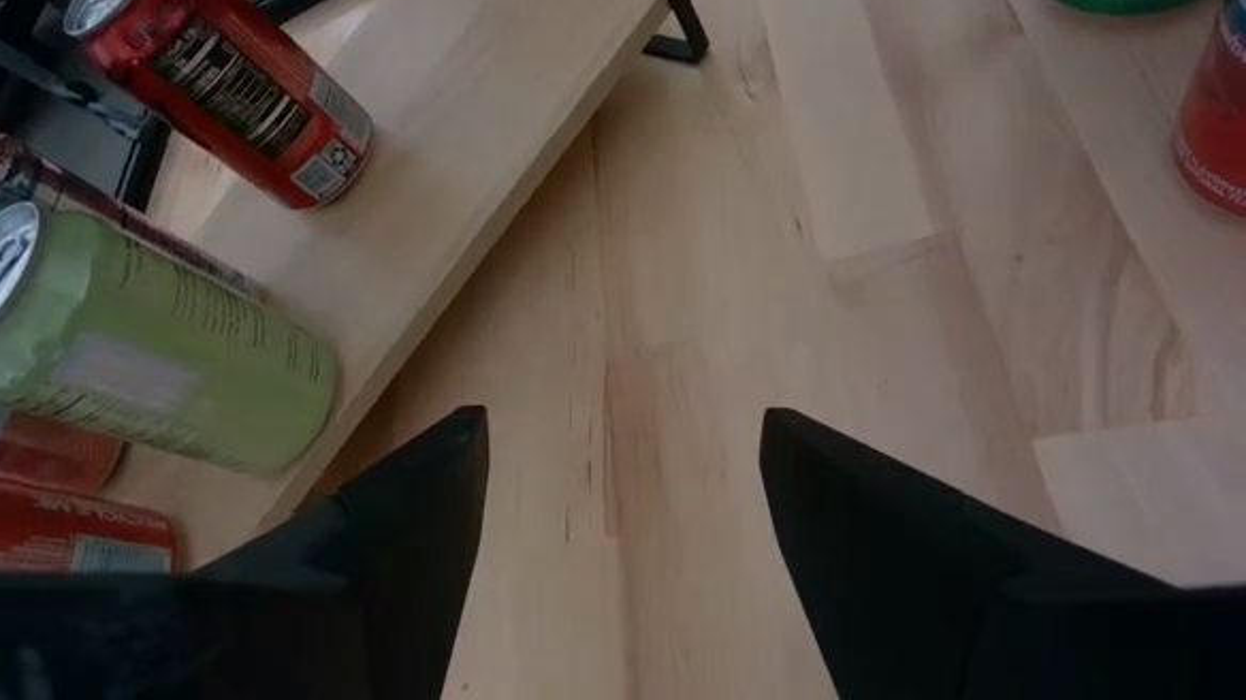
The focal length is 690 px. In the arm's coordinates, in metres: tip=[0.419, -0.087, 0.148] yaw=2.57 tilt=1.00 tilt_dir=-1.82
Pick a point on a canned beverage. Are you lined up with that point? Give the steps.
Canned beverage: pixel (77, 329)
Going straight down, the gripper lands at: (805, 602)
Offset right in the image ≈ -0.167 m
Offset up in the image ≈ 0.063 m
Image right, in the arm's axes = (cos(yaw), sin(yaw)) = (cos(2.57), sin(2.57)) = (-0.841, 0.541)
Image up, in the arm's axes = (-sin(yaw), cos(yaw)) = (-0.541, -0.841)
Move = offset right × image right + offset up × image up = -0.167 × (-0.841, 0.541) + 0.063 × (-0.541, -0.841) = (0.106, -0.143) m
New position = tip + move = (0.419, -0.087) + (0.106, -0.143) = (0.525, -0.230) m
Length of the move = √(0.106² + (-0.143)²) = 0.178 m
Lined up (within 0.02 m)? 0.178 ≥ 0.02, so no
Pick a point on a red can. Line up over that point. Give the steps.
Red can: pixel (1210, 137)
Going straight down, the gripper lands at: (805, 602)
Offset right in the image ≈ 0.140 m
Offset up in the image ≈ 0.106 m
Image right, in the arm's axes = (cos(yaw), sin(yaw)) = (cos(2.57), sin(2.57)) = (-0.841, 0.541)
Image up, in the arm's axes = (-sin(yaw), cos(yaw)) = (-0.541, -0.841)
Move = offset right × image right + offset up × image up = 0.140 × (-0.841, 0.541) + 0.106 × (-0.541, -0.841) = (-0.175, -0.013) m
New position = tip + move = (0.419, -0.087) + (-0.175, -0.013) = (0.244, -0.100) m
Length of the move = √((-0.175)² + (-0.013)²) = 0.175 m
Lined up to begin with (within 0.02 m)? 0.175 ≥ 0.02, so no
